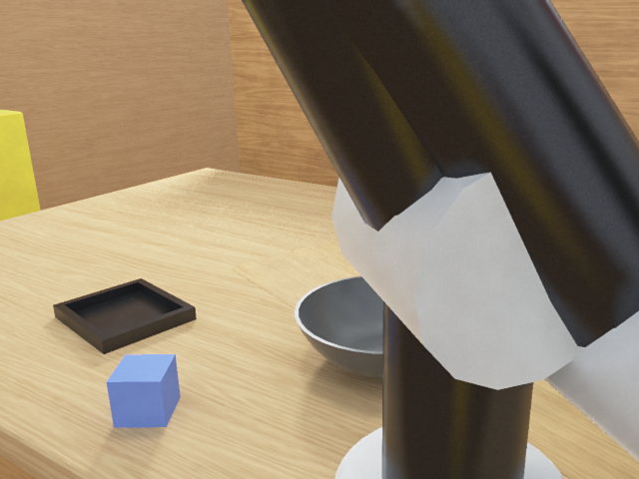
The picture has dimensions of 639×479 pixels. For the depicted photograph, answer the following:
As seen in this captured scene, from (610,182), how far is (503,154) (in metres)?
0.04

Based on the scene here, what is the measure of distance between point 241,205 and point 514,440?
75.7 cm

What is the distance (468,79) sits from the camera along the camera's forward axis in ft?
0.65

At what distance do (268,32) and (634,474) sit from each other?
13.58 inches

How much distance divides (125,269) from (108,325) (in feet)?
0.51

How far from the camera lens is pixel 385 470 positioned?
0.31 metres

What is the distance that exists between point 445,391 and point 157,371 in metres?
0.25

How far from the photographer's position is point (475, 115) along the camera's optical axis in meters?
0.20

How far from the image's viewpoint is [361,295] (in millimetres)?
570

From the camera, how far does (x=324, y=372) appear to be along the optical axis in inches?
19.67

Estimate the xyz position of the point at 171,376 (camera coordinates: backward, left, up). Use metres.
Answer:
(-0.452, 0.108, -0.100)

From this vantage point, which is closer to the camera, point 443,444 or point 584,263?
point 584,263

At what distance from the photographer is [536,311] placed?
0.24 meters

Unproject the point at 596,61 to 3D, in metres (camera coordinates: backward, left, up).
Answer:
(-0.880, -0.412, 0.265)

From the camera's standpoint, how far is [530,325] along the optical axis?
0.778 feet

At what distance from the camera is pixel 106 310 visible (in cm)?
62.0

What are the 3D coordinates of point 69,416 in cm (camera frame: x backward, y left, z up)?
(-45.7, 18.2, -13.0)

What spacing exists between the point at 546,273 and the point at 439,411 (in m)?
0.08

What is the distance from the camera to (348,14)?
0.650 ft
